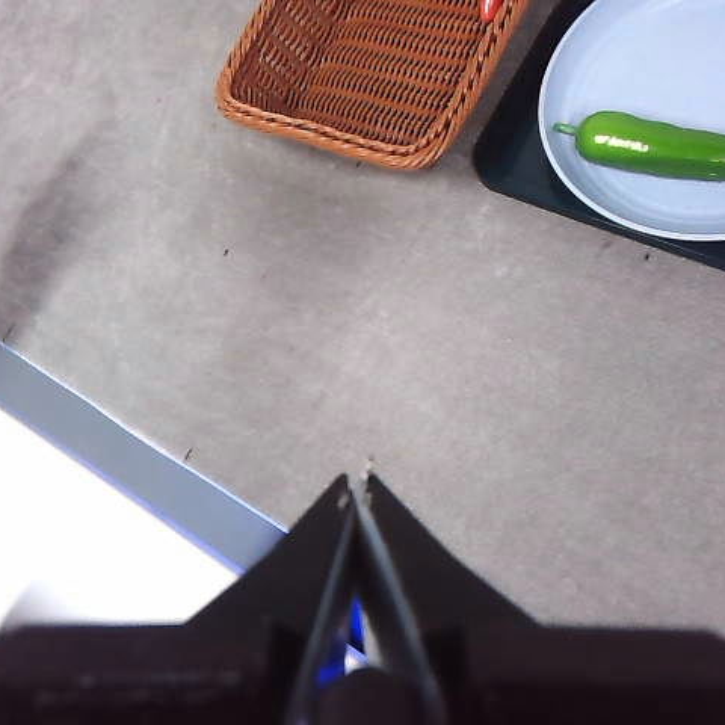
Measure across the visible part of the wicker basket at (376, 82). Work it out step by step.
True span: about 18.3 cm
Opposite edges: (218, 84), (484, 84)
Span in the image = 484 - 218 = 266 px
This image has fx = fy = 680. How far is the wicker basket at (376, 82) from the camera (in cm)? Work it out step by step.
Distance from the camera = focal length * true span / span in the image = 680 * 18.3 / 266 = 46.8 cm
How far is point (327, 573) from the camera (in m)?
0.091
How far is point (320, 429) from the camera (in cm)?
45.2
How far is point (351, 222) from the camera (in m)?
0.491
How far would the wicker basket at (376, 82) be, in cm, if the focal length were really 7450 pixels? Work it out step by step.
Distance from the camera = focal length * true span / span in the image = 7450 * 18.3 / 266 = 512.5 cm
